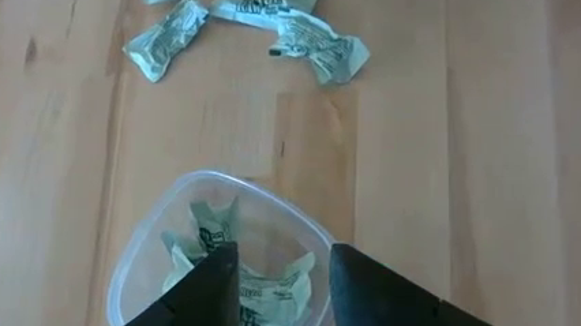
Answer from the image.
Input: image from the wrist: is it up or down to get on the small pale packet at (251, 2)
(A) up (B) down
Output: (A) up
Input: Please estimate how far the small pale packet at (251, 2) lies ahead of the gripper tips along its pointing axis.
(A) 17.6 cm (B) 29.0 cm (C) 10.7 cm
Output: (A) 17.6 cm
Input: How far should you strafe to line up with the small pale packet at (251, 2)?
Output: 0.7 cm left
